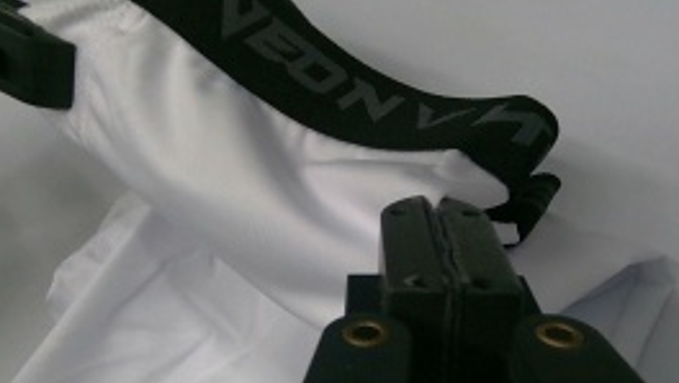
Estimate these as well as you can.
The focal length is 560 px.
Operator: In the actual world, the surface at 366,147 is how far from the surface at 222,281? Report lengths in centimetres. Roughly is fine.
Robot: 10
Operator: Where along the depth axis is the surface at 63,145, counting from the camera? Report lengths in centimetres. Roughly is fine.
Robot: 34
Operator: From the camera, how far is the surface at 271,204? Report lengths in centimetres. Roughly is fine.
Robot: 14
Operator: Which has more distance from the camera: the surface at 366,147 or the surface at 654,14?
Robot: surface at 654,14
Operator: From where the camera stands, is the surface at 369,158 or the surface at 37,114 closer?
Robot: surface at 369,158
